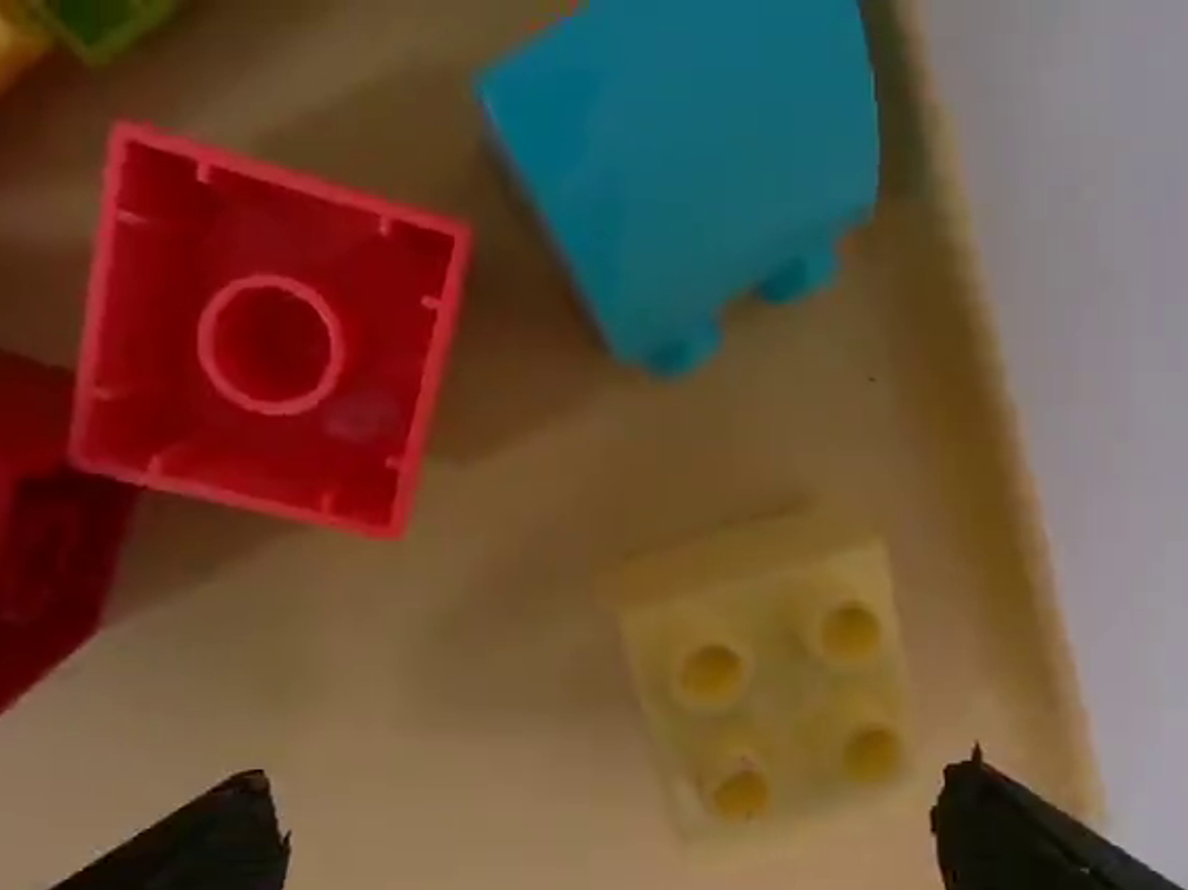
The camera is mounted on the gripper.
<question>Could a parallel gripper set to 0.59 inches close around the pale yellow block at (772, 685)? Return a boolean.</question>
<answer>false</answer>
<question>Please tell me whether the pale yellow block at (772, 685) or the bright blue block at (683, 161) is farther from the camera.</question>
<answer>the pale yellow block</answer>
